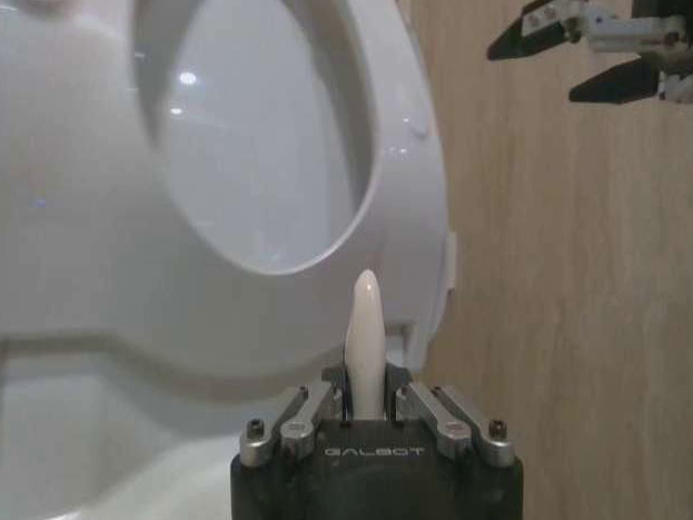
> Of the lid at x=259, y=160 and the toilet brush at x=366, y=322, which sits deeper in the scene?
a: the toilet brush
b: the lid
b
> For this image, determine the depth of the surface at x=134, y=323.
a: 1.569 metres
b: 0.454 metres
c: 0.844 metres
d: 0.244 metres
d
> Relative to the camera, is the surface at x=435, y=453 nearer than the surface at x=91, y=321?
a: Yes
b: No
a
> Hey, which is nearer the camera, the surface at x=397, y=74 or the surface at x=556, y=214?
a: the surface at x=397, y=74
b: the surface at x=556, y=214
a
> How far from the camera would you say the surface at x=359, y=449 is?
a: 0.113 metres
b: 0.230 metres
a
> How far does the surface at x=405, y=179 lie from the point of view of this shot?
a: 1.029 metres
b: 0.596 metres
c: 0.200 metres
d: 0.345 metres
d
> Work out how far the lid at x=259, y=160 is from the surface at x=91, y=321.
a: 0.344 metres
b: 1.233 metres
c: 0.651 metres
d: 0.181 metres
d
